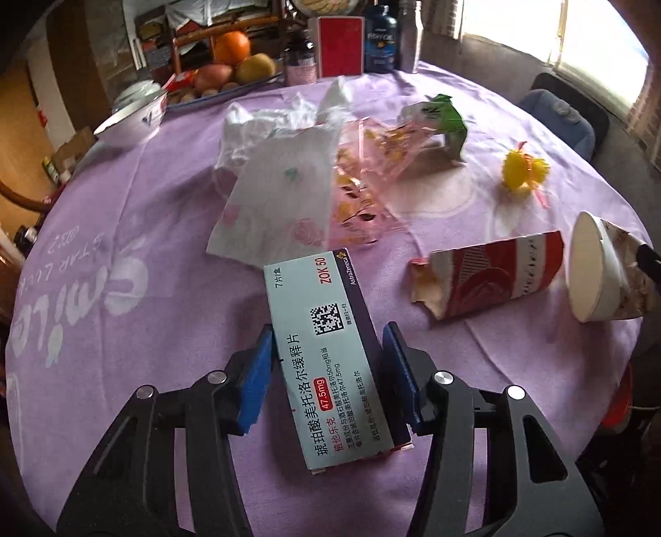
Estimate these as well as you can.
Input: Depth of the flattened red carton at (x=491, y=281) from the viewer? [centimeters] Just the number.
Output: 12.3
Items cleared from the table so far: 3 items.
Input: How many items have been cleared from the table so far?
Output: 3 items
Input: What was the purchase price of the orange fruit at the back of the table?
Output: The photo cannot tell.
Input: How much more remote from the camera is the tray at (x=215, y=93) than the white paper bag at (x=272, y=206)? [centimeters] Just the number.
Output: 20.5
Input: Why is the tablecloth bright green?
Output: It is purple, not green.
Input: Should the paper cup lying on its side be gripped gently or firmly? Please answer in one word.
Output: Gently
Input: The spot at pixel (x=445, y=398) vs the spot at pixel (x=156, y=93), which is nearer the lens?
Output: spot at pixel (x=445, y=398)
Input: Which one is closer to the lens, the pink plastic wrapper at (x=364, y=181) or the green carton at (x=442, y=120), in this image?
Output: pink plastic wrapper
